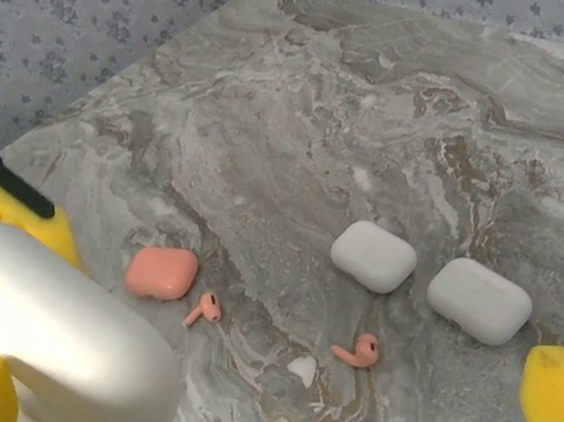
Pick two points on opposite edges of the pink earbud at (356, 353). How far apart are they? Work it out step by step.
Actual size ~ 2.5 cm
Edges: (343, 359), (378, 345)
Apparent size = sqrt((378 - 343)**2 + (359 - 345)**2) = 38 px
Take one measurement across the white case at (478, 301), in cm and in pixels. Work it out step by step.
Actual size ~ 4.1 cm
Edges: (461, 327), (497, 275)
Apparent size = sqrt((497 - 461)**2 + (327 - 275)**2) = 63 px
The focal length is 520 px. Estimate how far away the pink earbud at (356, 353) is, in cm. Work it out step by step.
Distance from the camera = focal length * actual size / apparent size = 520 * 2.5 / 38 = 34.2 cm
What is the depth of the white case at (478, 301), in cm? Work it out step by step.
Distance from the camera = focal length * actual size / apparent size = 520 * 4.1 / 63 = 33.8 cm
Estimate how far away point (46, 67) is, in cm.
73.7
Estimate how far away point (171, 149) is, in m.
0.57
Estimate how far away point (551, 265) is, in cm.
34.7
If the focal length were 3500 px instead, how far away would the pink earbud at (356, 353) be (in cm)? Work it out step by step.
Distance from the camera = focal length * actual size / apparent size = 3500 * 2.5 / 38 = 230.3 cm
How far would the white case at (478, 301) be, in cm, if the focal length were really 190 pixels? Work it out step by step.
Distance from the camera = focal length * actual size / apparent size = 190 * 4.1 / 63 = 12.4 cm
